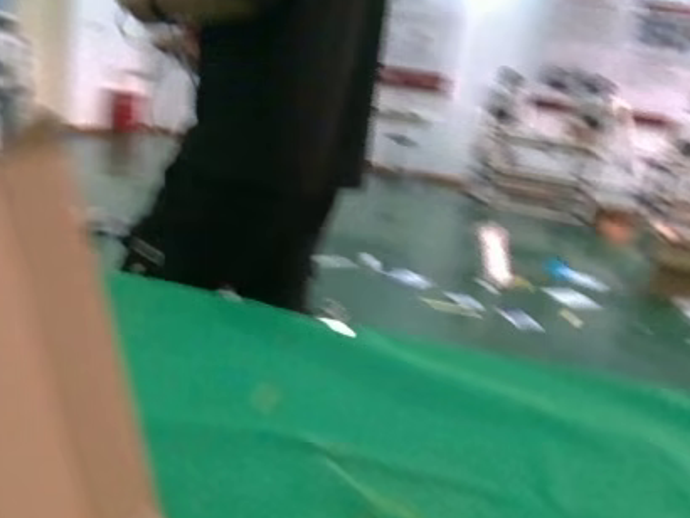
The distance between the lens and the point at (409, 306) is 3.39 m.
The distance between the lens and the point at (320, 17) is 1.06 m.
The distance between the lens and the point at (541, 273) is 4.36 m.
The distance between the lens and the point at (44, 502) is 0.35 m.
The distance between the lens and the point at (169, 296) is 0.87 m.
The distance between the lens and the point at (514, 73) is 5.94 m.
Looking through the camera, the point at (631, 110) is about 5.69 m away.
